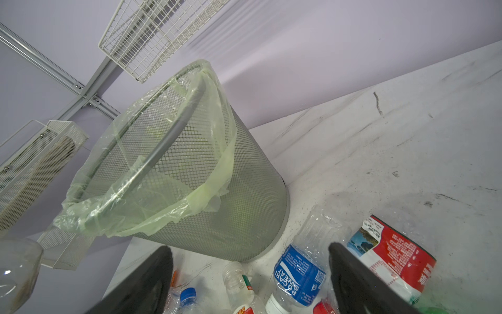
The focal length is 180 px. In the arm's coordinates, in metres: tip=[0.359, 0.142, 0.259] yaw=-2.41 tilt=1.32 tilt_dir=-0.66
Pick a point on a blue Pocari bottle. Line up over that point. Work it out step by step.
Blue Pocari bottle: pixel (302, 266)
Where the gripper would land: (354, 311)
Error right in the image ~ -0.038 m
Error up in the image ~ 0.040 m
Image right, in the arm's axes = (cos(yaw), sin(yaw)) = (cos(-2.41), sin(-2.41)) = (-0.744, -0.668)
Image up, in the arm's axes = (-sin(yaw), cos(yaw)) = (0.668, -0.744)
Move = error right * image right + error up * image up = -0.038 * (-0.744, -0.668) + 0.040 * (0.668, -0.744) = (0.055, -0.004) m
New position = tip + move = (0.359, 0.142) + (0.055, -0.004) = (0.414, 0.138) m
Length of the move = sqrt(0.055**2 + (-0.004)**2) = 0.055 m
Lined up before moving (within 0.02 m)? 0.055 >= 0.02, so no
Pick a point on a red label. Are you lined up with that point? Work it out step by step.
Red label: pixel (408, 259)
Where the gripper would land: (354, 311)
Error right in the image ~ 0.081 m
Error up in the image ~ 0.032 m
Image right, in the arm's axes = (cos(yaw), sin(yaw)) = (cos(-2.41), sin(-2.41)) = (-0.744, -0.668)
Image up, in the arm's axes = (-sin(yaw), cos(yaw)) = (0.668, -0.744)
Move = error right * image right + error up * image up = 0.081 * (-0.744, -0.668) + 0.032 * (0.668, -0.744) = (-0.039, -0.078) m
New position = tip + move = (0.359, 0.142) + (-0.039, -0.078) = (0.320, 0.064) m
Length of the move = sqrt((-0.039)**2 + (-0.078)**2) = 0.087 m
Lined up (within 0.02 m)? 0.087 >= 0.02, so no
